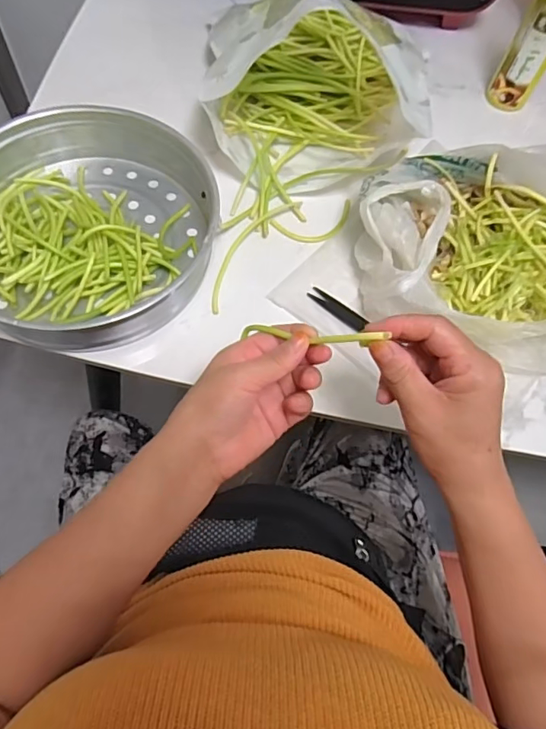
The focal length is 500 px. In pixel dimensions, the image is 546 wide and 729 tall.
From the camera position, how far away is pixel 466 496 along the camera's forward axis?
31.5cm

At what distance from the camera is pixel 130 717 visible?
21.8 cm

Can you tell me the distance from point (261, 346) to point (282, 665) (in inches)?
7.76

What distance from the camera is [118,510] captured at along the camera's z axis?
0.304 m

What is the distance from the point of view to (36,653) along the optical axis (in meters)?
0.292

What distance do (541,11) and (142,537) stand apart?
66.9 centimetres

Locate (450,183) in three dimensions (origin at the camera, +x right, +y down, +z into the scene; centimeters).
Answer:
(18.7, -19.2, 54.4)

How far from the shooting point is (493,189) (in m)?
0.520

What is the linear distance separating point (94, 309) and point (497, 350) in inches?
15.15

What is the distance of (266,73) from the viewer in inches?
23.10

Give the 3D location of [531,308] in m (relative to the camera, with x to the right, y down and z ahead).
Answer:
(0.252, -0.055, 0.505)

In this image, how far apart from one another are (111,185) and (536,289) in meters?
0.456

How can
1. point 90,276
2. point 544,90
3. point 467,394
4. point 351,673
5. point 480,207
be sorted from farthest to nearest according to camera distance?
point 544,90, point 480,207, point 90,276, point 467,394, point 351,673

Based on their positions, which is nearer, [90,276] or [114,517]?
[114,517]

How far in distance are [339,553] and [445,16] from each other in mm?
729

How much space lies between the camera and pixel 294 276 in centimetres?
51.8

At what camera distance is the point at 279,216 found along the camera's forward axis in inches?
21.70

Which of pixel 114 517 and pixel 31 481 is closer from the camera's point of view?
pixel 114 517

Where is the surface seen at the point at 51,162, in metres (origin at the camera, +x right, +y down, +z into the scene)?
(-0.247, -0.225, 0.551)

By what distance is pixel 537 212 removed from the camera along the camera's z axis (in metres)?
0.503

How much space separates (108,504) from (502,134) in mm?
710

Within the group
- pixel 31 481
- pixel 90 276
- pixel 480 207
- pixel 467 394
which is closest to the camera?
pixel 467 394

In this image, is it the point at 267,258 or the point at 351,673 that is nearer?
the point at 351,673
